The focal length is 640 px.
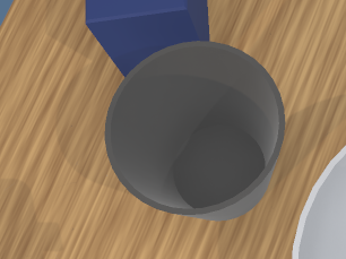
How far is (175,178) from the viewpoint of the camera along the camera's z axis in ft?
1.291

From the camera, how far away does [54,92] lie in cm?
43.7

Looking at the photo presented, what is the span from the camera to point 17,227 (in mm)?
411

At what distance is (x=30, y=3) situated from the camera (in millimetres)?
465
